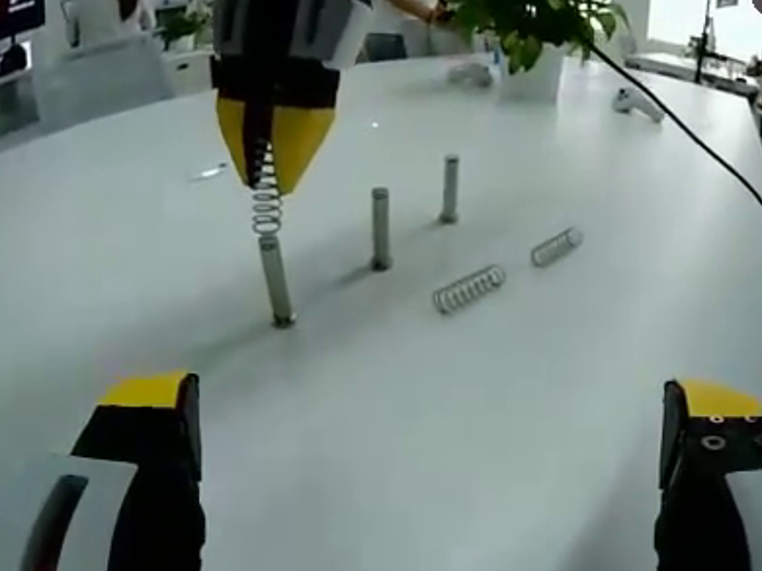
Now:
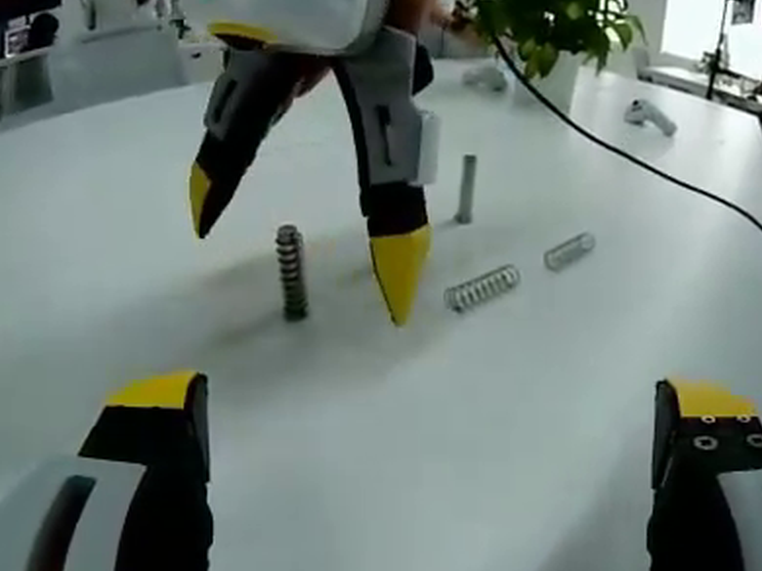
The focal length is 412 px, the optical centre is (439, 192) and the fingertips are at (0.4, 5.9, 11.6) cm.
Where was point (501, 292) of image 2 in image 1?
[487, 291]
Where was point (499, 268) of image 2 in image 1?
[484, 268]
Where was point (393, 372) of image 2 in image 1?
[384, 376]
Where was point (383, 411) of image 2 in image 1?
[373, 416]
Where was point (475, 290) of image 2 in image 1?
[460, 291]
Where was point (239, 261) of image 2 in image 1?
[227, 272]
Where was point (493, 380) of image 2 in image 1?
[481, 382]
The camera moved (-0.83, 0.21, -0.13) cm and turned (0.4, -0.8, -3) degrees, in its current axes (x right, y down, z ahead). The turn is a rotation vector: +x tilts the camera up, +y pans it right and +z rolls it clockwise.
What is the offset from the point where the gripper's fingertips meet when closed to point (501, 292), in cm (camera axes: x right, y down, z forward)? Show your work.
Same point in image 1: (487, 291)
Lens distortion: too large to triangulate
Depth ≈ 27.1 cm
Right of the camera ≈ 4.2 cm
Down from the camera ≈ 6.8 cm
From the fingertips = (right, down, depth) - fingertips = (4.2, 6.8, 27.1) - (0.4, 5.9, 11.6) = (3.8, 0.9, 15.5) cm
If I closed now, would that point be between the fingertips? no
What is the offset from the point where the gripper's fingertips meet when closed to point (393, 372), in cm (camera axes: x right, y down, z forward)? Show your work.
Same point in image 1: (384, 376)
Lens distortion: too large to triangulate
Depth ≈ 20.0 cm
Right of the camera ≈ -2.4 cm
Down from the camera ≈ 9.4 cm
From the fingertips = (right, down, depth) - fingertips = (-2.4, 9.4, 20.0) - (0.4, 5.9, 11.6) = (-2.8, 3.5, 8.4) cm
If I closed now, would that point be between the fingertips? no
